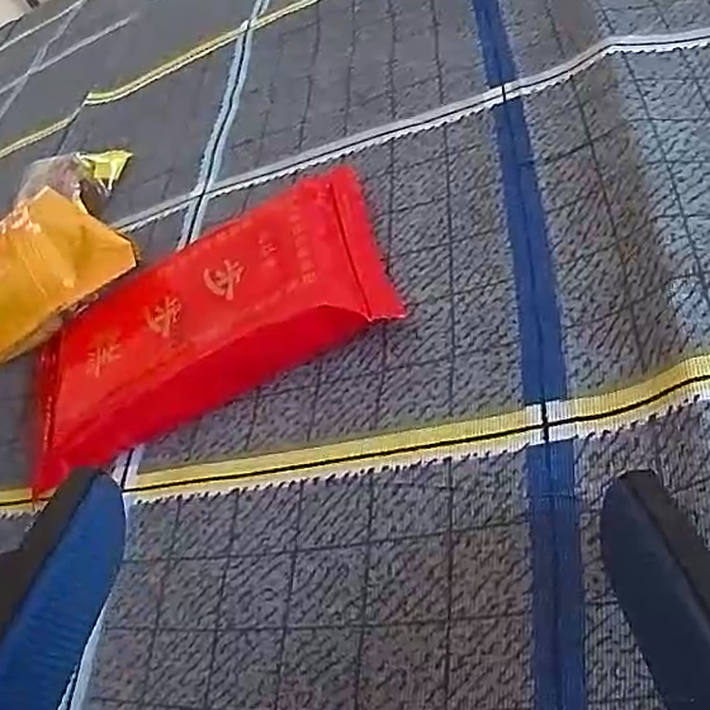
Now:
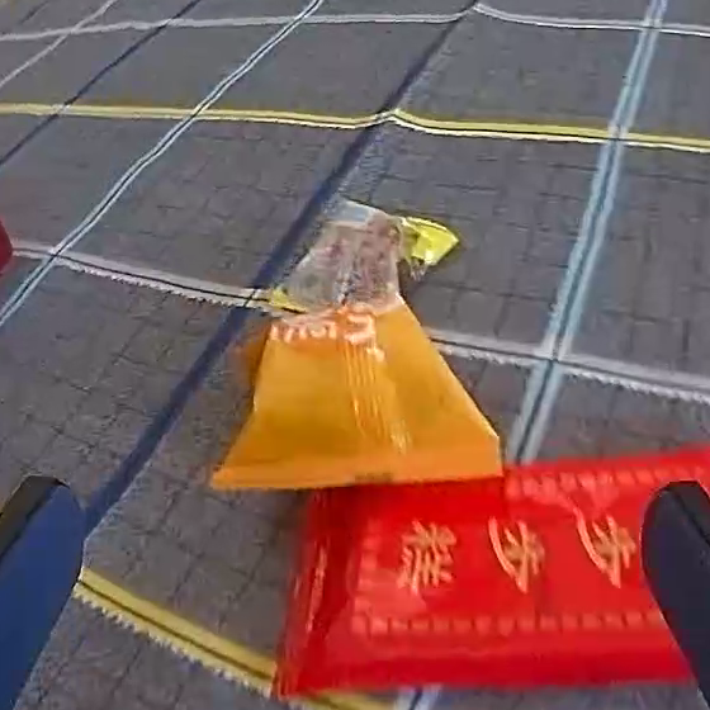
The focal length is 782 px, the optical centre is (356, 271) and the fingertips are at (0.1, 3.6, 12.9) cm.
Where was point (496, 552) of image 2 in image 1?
[149, 323]
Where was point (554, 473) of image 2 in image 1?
[185, 253]
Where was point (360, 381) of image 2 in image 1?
[29, 252]
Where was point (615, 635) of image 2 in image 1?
[236, 331]
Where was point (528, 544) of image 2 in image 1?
[170, 307]
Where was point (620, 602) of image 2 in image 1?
[235, 309]
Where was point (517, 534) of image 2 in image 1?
[163, 304]
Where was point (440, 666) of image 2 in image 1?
[125, 420]
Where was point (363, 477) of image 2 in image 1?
[52, 321]
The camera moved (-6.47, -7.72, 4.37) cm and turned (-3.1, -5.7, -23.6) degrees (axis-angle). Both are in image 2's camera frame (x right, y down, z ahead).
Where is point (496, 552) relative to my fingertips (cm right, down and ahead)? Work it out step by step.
Same point in image 1: (149, 323)
Lens distortion: large, but it has little effect on this depth
With the camera's turn undone = (149, 323) rotated by (3.1, 5.7, 23.6) degrees = (233, 211)
Disparity in y = 211 − 552 = -341 px
Pixels from centre = 211 − 271 = -60 px
Depth = (focal length × move down − pixels from centre × move ahead) / disparity = (782 × (-7.72) − (-60) × 4.37) / (-341) = (-6037.04 − (-262.2)) / (-341) = -5774.84 / (-341) = 16.9 cm
Right of the camera ≈ 3.2 cm
Down from the camera ≈ 6.5 cm
From the fingertips = (right, down, depth) − fingertips = (3.2, 6.5, 16.9) − (0.1, 3.6, 12.9) = (3.1, 2.9, 4.0) cm
Would closing now pinch that exact spot? no
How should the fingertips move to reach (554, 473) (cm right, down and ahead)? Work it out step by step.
Same point in image 1: (185, 253)
Lens distortion: small
With the camera's turn undone = (185, 253) rotated by (3.1, 5.7, 23.6) degrees = (292, 162)
Disparity in y = 162 − 473 = -311 px
Pixels from centre = 162 − 271 = -109 px
Depth = (focal length × move down − pixels from centre × move ahead) / disparity = (782 × (-7.72) − (-109) × 4.37) / (-311) = (-6037.04 − (-476.33)) / (-311) = -5560.71 / (-311) = 17.9 cm
Right of the camera ≈ 4.8 cm
Down from the camera ≈ 4.8 cm
From the fingertips = (right, down, depth) − fingertips = (4.8, 4.8, 17.9) − (0.1, 3.6, 12.9) = (4.7, 1.2, 5.0) cm
Would closing now pinch that exact spot? no
